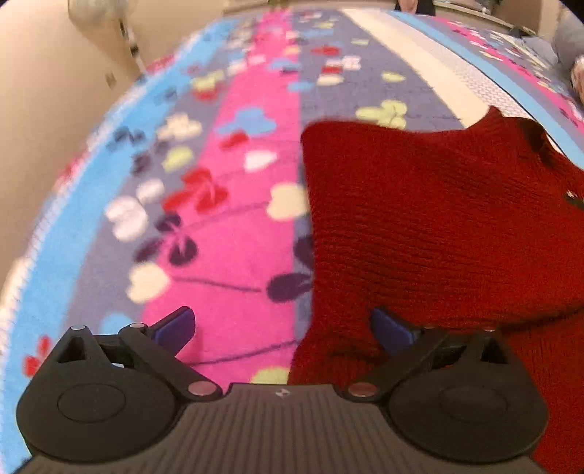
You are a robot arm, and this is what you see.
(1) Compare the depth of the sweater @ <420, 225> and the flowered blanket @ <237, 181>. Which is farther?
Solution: It would be the flowered blanket.
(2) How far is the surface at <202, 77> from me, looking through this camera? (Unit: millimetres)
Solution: I'd estimate 423 mm.
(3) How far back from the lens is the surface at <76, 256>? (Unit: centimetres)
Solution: Around 21.6 cm.
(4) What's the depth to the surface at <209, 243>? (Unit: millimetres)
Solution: 204 mm, roughly.
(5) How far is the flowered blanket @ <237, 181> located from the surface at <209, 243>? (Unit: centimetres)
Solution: Just about 6.8 cm.
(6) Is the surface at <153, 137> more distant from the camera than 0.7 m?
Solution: No.
